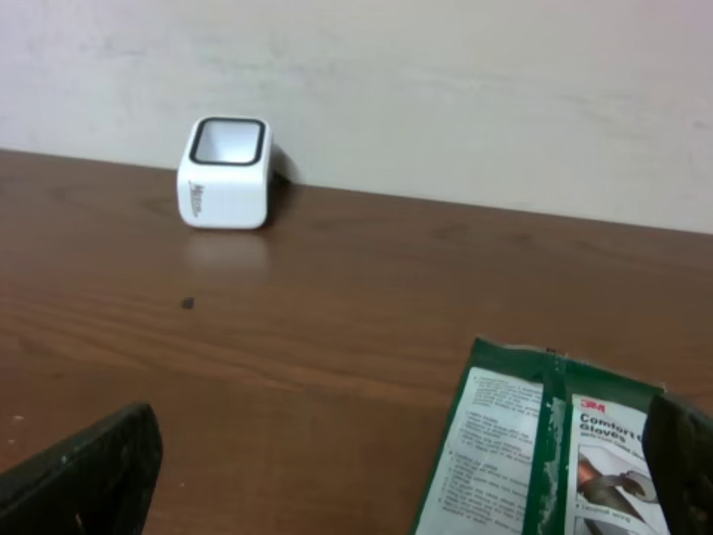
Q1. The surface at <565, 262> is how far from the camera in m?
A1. 0.490 m.

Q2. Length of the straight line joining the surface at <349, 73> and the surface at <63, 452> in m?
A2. 0.532 m.

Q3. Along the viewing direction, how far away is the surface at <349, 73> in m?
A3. 0.544 m.

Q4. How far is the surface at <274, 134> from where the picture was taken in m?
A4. 0.601 m.

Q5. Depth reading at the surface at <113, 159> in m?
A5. 0.663 m.

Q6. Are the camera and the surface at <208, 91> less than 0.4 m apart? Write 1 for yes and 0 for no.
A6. 0

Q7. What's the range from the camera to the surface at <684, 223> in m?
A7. 0.563 m.

